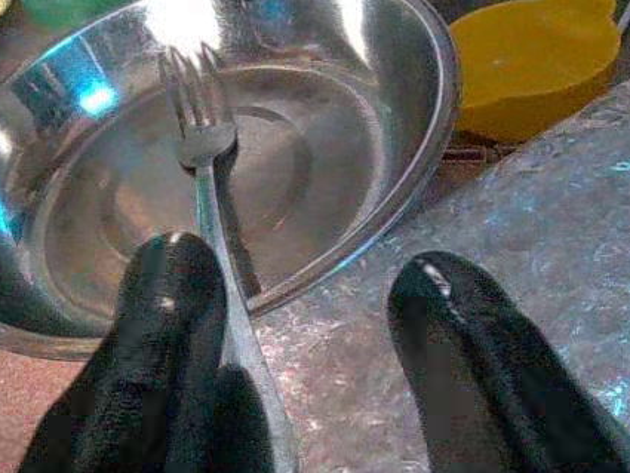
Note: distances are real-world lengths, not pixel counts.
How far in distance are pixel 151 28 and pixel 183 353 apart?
18.5cm

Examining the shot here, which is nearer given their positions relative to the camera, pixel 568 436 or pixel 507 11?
pixel 568 436

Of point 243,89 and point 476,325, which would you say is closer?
point 476,325

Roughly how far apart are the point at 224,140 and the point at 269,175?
0.024 metres

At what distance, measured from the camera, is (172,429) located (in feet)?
0.210

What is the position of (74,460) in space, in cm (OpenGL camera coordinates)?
(-2.4, -2.2, -5.7)

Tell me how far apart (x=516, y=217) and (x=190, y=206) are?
0.101 metres

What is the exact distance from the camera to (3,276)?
0.175 metres

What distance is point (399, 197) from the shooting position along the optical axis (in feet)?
0.473

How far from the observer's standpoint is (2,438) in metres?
0.157

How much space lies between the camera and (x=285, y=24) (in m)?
0.219

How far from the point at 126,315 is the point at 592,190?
11.6cm

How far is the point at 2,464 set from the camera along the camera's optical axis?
0.498 ft

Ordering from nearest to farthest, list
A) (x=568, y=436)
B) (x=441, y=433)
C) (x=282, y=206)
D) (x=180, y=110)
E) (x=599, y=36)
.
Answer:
1. (x=568, y=436)
2. (x=441, y=433)
3. (x=282, y=206)
4. (x=180, y=110)
5. (x=599, y=36)

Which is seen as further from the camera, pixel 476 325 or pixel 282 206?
pixel 282 206

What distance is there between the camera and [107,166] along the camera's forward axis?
213 millimetres

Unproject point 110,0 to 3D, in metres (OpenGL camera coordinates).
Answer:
(-0.105, 0.120, -0.300)

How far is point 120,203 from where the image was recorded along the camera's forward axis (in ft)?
0.664

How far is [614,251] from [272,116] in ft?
0.394

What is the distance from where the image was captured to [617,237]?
139 millimetres

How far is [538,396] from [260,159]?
0.489 feet

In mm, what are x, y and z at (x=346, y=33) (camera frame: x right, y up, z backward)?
(10, 69, -206)

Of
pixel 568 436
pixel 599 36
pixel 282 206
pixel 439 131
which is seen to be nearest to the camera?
pixel 568 436
